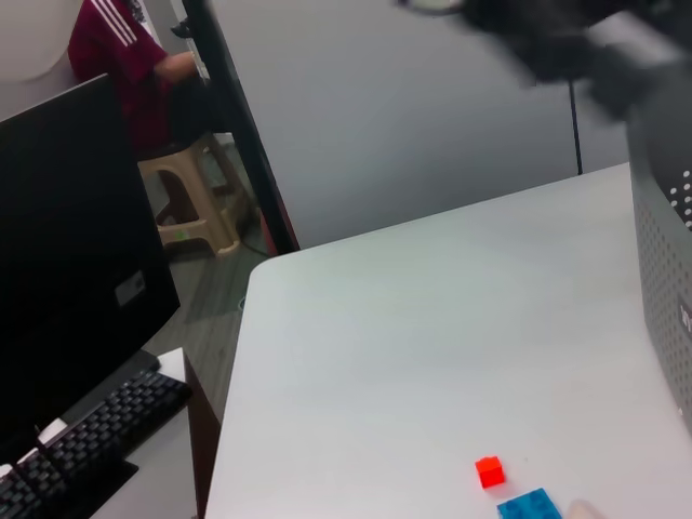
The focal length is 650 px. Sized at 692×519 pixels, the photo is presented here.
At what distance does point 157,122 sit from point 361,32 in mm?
1872

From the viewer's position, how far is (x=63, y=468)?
0.816 m

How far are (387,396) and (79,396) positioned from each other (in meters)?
0.487

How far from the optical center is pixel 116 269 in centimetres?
86.1

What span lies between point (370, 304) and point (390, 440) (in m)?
0.186

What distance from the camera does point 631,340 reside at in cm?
50.3

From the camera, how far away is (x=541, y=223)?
68.6cm

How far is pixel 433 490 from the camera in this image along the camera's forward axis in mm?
436

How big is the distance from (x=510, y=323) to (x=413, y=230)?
0.220 meters

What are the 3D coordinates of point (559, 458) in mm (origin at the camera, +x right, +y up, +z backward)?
(134, -127, -429)

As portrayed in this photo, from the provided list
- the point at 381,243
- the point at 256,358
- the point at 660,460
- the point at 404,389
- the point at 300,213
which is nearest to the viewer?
the point at 660,460

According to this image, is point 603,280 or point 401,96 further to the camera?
point 401,96

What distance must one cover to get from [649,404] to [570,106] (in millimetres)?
471

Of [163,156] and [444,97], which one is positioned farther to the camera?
[163,156]

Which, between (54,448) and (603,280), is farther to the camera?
(54,448)

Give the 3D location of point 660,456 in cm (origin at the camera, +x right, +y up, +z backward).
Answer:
(19.0, -11.9, -40.9)

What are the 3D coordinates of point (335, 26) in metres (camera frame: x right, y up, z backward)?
(-0.020, 0.281, -0.778)

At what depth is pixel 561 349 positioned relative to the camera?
0.516 m

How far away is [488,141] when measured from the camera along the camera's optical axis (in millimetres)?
843

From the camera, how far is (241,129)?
129.0cm

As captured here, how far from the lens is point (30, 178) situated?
2.380ft

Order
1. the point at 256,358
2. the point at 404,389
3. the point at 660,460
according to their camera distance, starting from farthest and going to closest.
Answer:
the point at 256,358
the point at 404,389
the point at 660,460

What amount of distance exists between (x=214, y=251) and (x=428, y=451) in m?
2.328
